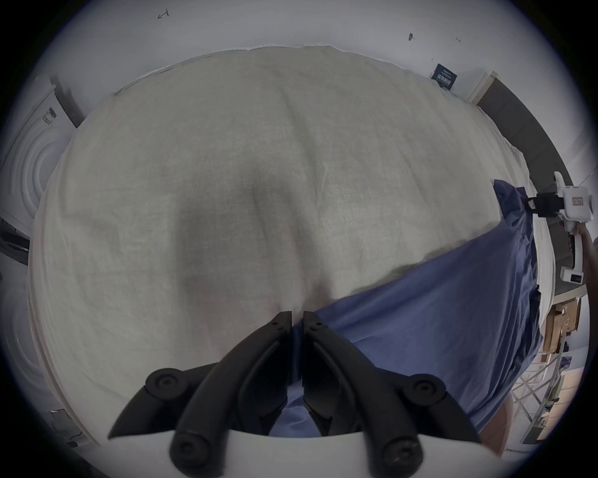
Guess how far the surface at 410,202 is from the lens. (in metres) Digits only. 0.162
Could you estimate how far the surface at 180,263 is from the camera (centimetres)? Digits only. 12.4
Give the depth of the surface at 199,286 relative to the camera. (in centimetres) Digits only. 12.1
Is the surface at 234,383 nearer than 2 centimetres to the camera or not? no
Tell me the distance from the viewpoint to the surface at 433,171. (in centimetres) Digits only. 18.4
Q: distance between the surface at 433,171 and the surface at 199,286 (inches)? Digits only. 11.6
